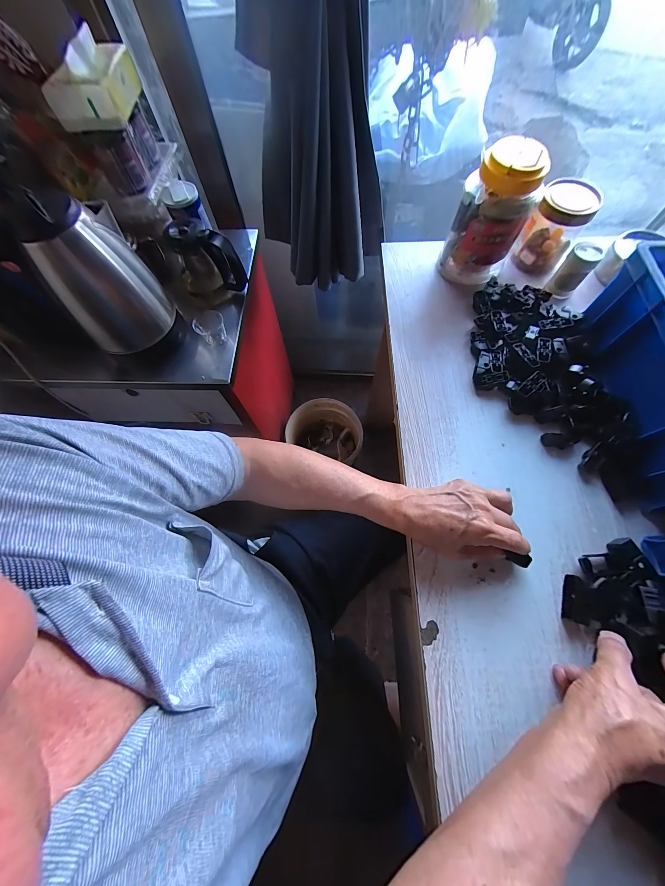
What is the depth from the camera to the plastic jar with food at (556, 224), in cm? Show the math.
Edge pixels: (587, 182), (518, 272)
Real span across the view ≈ 19.5 cm
Span in the image = √((587 − 518)² + (272 − 182)²) = 113 px
Focal length ≈ 290 px
Depth = focal length × real span ÷ span in the image = 290 × 19.5 ÷ 113 = 50.0 cm
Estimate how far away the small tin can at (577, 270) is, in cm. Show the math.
Edge pixels: (594, 243), (554, 298)
Real span across the view ≈ 11.2 cm
Span in the image = √((594 − 554)² + (298 − 243)²) = 68 px
Depth = focal length × real span ÷ span in the image = 290 × 11.2 ÷ 68 = 47.8 cm
